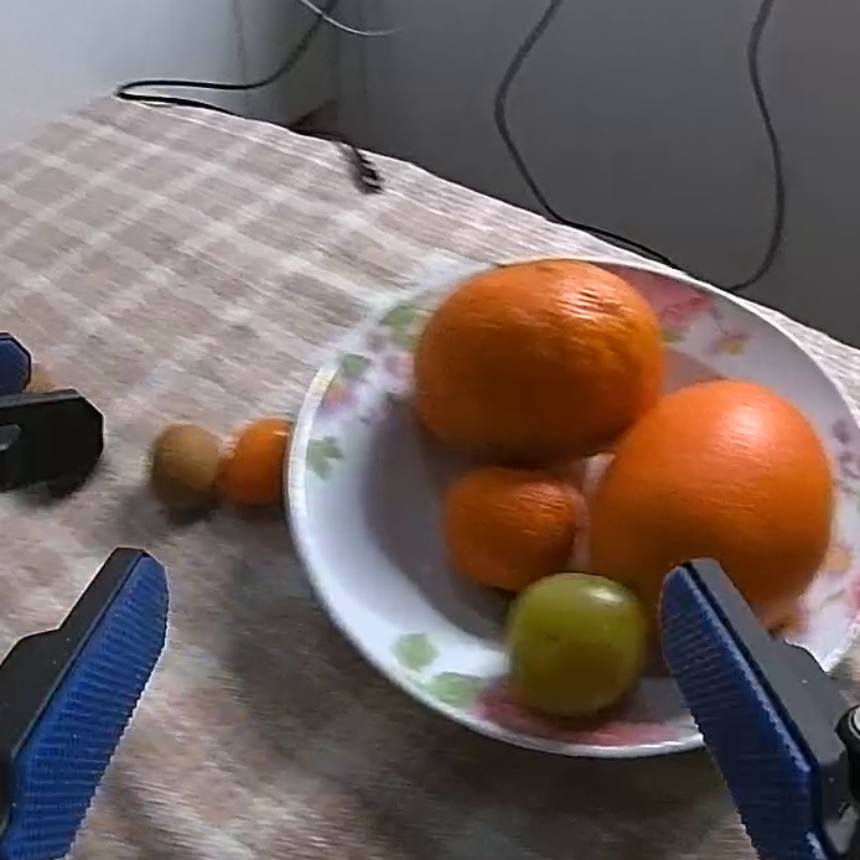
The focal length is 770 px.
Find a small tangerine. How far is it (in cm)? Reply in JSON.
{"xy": [512, 526], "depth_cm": 19.3}
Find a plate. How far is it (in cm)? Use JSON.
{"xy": [378, 530], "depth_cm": 21.3}
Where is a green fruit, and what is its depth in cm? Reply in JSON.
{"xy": [578, 643], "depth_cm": 15.5}
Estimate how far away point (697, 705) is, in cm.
9.6
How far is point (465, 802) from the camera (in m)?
0.17
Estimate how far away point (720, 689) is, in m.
0.09
